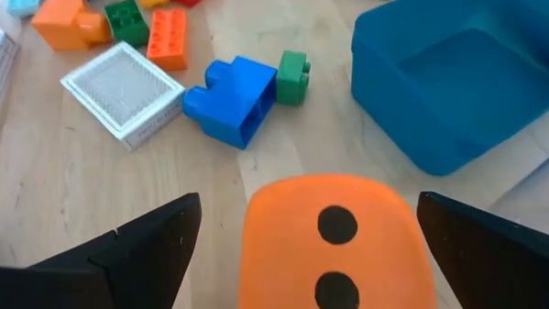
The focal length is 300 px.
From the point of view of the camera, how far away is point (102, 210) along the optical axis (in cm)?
21.7

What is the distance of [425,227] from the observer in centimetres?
10.1

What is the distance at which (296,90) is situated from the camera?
0.238 metres

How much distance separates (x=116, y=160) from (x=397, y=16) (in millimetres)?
248

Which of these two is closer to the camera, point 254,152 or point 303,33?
point 254,152

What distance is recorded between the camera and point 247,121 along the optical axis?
0.235 meters

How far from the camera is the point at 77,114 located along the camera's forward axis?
26.0 centimetres

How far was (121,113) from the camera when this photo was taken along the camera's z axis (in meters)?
0.235

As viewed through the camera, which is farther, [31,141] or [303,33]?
[303,33]

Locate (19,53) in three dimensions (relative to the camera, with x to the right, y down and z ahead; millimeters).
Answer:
(-255, -101, 299)

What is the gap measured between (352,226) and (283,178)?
0.104 m

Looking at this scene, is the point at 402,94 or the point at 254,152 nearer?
the point at 402,94

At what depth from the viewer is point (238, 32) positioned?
1.004 ft

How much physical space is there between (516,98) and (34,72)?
0.445 meters

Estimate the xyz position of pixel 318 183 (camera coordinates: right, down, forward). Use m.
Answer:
(0.020, 0.014, 0.137)

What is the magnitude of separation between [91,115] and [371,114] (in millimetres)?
240

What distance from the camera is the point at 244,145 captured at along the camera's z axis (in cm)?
23.1

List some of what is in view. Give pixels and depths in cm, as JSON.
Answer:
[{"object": "blue brick", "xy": [229, 98], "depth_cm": 22.3}, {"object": "orange dotted die", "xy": [334, 248], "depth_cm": 12.1}]
